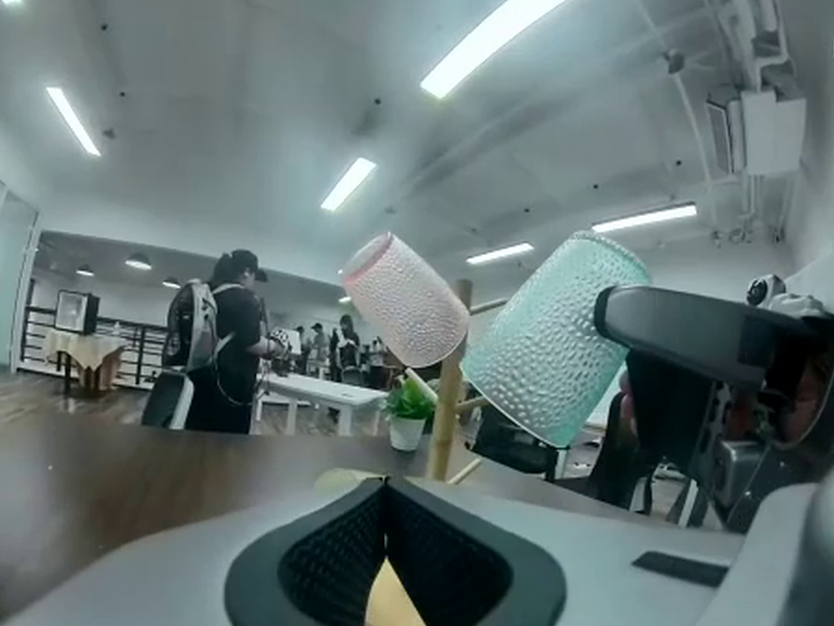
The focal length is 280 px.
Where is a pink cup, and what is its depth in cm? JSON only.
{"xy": [403, 298], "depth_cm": 20.1}
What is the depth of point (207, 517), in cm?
32.5
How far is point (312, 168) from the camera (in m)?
3.662
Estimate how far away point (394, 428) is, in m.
0.796
